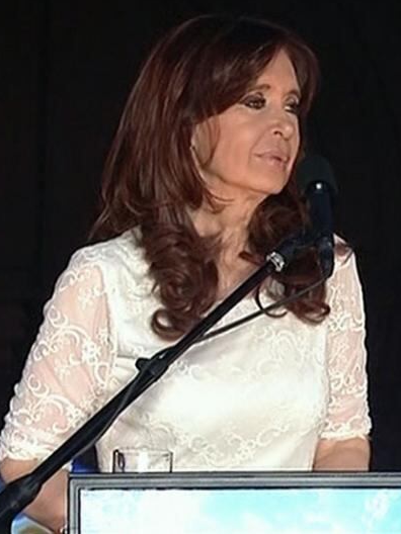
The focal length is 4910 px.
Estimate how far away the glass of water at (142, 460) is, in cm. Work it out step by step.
Endpoints: (112, 460), (173, 460)
Actual size ≈ 6.1 cm
Size in pixels = 173 - 112 = 61 px
Distance from the camera = focal length · actual size / size in pixels = 4910 · 6.1 / 61 = 491.0 cm
